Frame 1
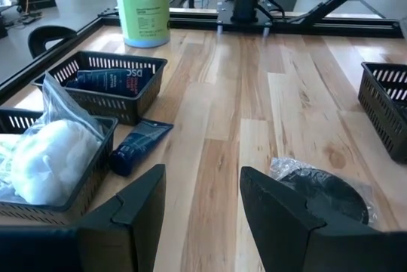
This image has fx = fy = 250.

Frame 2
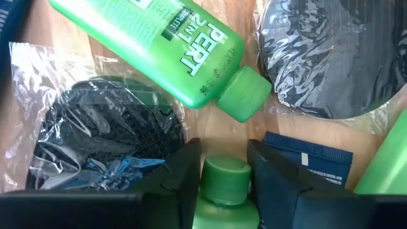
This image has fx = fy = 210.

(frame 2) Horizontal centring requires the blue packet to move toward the left.
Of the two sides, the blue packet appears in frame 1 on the left.
